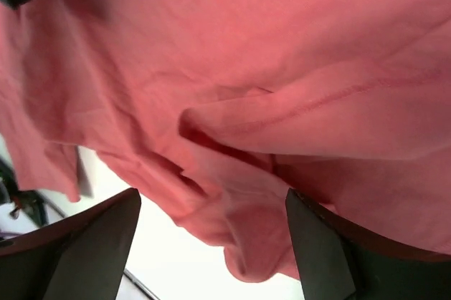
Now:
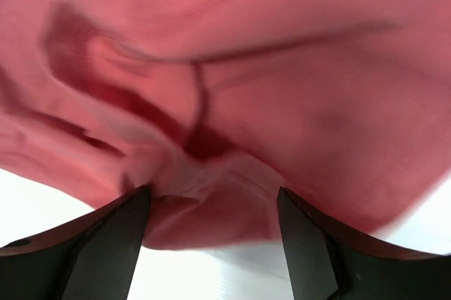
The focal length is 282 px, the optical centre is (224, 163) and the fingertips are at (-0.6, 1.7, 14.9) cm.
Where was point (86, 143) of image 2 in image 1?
[180, 180]
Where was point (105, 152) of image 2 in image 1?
[191, 188]
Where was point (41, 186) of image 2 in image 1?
[143, 197]
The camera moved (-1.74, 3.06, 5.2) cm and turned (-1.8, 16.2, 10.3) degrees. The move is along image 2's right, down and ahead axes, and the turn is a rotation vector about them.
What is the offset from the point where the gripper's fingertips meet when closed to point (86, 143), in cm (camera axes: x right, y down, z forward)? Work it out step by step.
In image 1: (180, 180)
Lens distortion: small
Without the rotation = (180, 180) rotated by (1.8, -16.2, -10.3) degrees = (96, 188)
Disparity in y = 188 - 143 = 45 px
Pixels from centre = 188 - 163 = 25 px
Depth = (focal length * move down - pixels from centre * move ahead) / disparity = (282 * 3.06 - 25 * 5.2) / 45 = (862.92 - 130) / 45 = 732.92 / 45 = 16.3 cm
Right of the camera = (x - centre x) * depth / focal length = (86 - 224) * 16.3 / 282 = -8.0 cm
Down from the camera = (y - centre y) * depth / focal length = (143 - 163) * 16.3 / 282 = -1.2 cm
Offset = (right, down, depth) - fingertips = (-8.0, -1.2, 16.3) - (-0.6, 1.7, 14.9) = (-7.4, -2.9, 1.4) cm
If I closed now, would that point be between the fingertips? no
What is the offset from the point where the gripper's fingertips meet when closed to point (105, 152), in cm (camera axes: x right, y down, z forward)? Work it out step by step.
In image 1: (191, 188)
Lens distortion: small
Without the rotation = (191, 188) rotated by (1.8, -16.2, -10.3) degrees = (110, 194)
Disparity in y = 194 - 152 = 42 px
Pixels from centre = 194 - 163 = 31 px
Depth = (focal length * move down - pixels from centre * move ahead) / disparity = (282 * 3.06 - 31 * 5.2) / 42 = (862.92 - 161.2) / 42 = 701.72 / 42 = 16.7 cm
Right of the camera = (x - centre x) * depth / focal length = (105 - 224) * 16.7 / 282 = -7.0 cm
Down from the camera = (y - centre y) * depth / focal length = (152 - 163) * 16.7 / 282 = -0.7 cm
Offset = (right, down, depth) - fingertips = (-7.0, -0.7, 16.7) - (-0.6, 1.7, 14.9) = (-6.4, -2.4, 1.8) cm
If I closed now, would that point be between the fingertips? no
